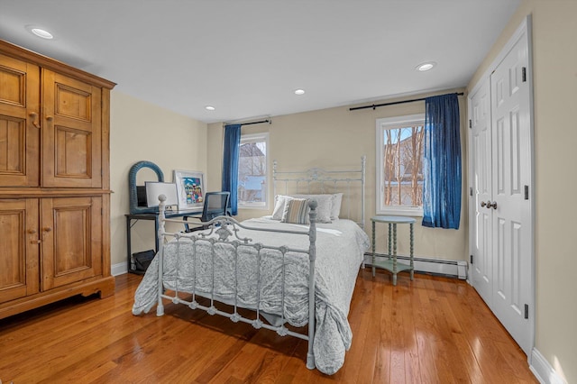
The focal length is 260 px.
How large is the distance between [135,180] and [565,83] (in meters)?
4.14

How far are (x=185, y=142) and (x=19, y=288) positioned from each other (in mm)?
2860

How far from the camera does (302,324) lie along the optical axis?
1676 millimetres

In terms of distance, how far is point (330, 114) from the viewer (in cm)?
390

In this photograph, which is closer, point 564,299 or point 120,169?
point 564,299

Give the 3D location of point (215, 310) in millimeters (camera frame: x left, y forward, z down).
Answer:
(570, 2018, 931)

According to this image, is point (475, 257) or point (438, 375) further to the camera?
point (475, 257)

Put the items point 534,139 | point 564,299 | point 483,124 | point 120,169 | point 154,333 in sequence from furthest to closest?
1. point 120,169
2. point 483,124
3. point 154,333
4. point 534,139
5. point 564,299

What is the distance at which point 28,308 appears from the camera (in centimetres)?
210

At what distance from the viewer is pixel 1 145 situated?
201cm

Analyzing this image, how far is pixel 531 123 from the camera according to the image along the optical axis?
1630 millimetres

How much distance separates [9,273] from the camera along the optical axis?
6.66 feet

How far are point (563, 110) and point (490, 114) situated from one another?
110cm

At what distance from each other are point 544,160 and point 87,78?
370 centimetres

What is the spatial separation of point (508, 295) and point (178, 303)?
8.91 ft

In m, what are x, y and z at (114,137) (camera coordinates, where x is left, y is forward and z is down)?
(2.22, 3.29, -0.70)

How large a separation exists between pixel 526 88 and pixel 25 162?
12.4ft

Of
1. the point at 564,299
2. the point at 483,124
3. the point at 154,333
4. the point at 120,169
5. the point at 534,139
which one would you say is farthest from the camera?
the point at 120,169

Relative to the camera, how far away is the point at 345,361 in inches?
65.7

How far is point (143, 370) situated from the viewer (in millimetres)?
1559

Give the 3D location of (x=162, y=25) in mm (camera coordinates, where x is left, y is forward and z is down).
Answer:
(977, 1996, -1292)

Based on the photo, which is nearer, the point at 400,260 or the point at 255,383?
the point at 255,383

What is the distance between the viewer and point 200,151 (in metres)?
4.72
